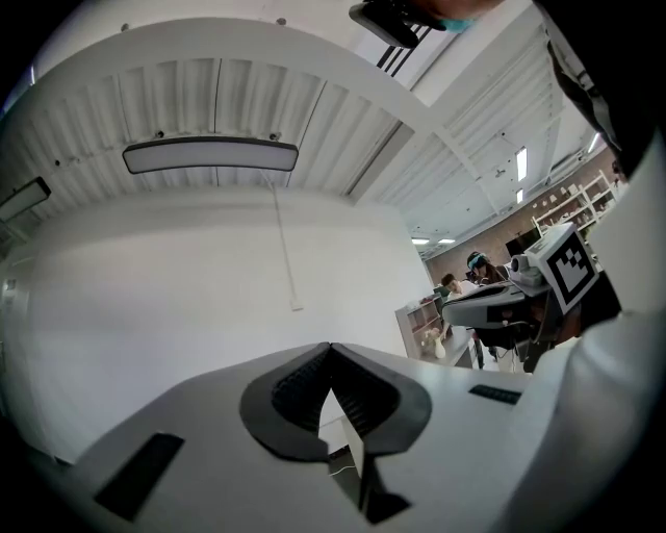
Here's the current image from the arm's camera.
By my estimate, pixel (378, 158) is 129.6 cm from the camera.
A string stretched from pixel (220, 170) to pixel (432, 136) would measure 198.4 cm.
Of the pair pixel (432, 136) and pixel (186, 219), the one farther out is pixel (432, 136).
The distance between the camera and pixel (401, 262) comes out to 174.5 cm.
Seen from the camera, pixel (423, 167) lies at a depth of 151.6 cm.
The straight-line distance between pixel (239, 234) and pixel (378, 158) is 141.7 cm.
